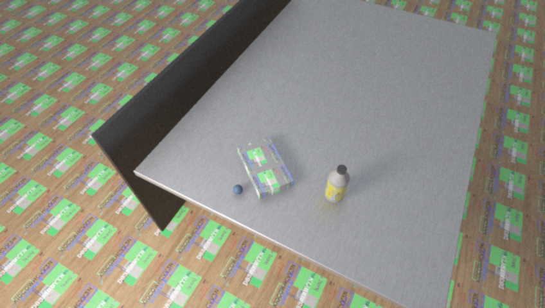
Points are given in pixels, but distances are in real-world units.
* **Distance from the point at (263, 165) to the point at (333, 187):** 26.7 cm
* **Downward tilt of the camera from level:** 54 deg
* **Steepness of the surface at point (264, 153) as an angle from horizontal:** 0 deg
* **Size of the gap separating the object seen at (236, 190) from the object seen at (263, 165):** 4.0 cm
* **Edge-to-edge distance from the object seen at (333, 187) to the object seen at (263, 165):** 11.0 cm
